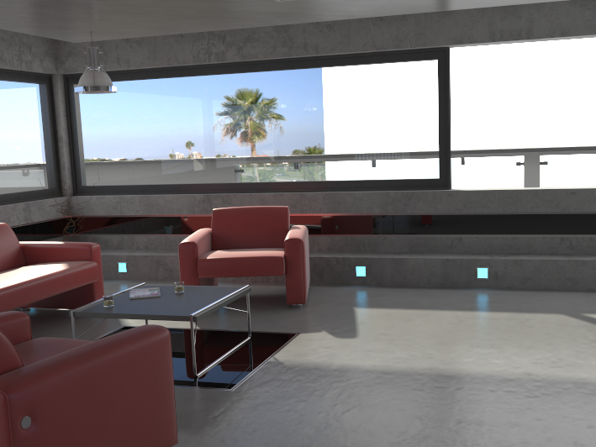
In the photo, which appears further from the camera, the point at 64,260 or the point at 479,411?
the point at 64,260

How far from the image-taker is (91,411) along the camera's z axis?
10.6 ft

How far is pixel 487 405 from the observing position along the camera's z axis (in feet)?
14.0

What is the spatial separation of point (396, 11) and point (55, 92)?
466 centimetres

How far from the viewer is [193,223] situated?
8.87 metres

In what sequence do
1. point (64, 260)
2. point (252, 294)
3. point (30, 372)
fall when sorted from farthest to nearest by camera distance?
1. point (252, 294)
2. point (64, 260)
3. point (30, 372)

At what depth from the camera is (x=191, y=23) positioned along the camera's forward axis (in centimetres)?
688

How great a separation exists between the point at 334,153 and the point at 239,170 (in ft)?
3.85

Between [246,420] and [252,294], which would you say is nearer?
[246,420]

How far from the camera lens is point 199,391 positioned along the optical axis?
4.72 meters

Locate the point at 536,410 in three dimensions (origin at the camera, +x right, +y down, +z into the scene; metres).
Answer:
(1.35, 1.06, 4.15)

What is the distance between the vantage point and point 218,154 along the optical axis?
29.1 feet

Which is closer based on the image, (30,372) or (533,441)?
(30,372)

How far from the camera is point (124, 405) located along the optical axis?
11.2ft

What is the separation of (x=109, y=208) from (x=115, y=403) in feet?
20.0

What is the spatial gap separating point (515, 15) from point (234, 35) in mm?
3038

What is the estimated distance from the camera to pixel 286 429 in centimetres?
403

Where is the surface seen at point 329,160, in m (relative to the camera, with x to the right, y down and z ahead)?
(0.35, -0.72, 8.46)

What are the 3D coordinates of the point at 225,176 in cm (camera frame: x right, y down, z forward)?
(-86, -55, 887)

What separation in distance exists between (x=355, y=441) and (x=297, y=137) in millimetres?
5175

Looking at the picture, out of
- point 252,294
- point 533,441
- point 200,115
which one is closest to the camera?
point 533,441

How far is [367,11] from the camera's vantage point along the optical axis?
6539 mm

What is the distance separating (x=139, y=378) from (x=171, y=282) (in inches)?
199
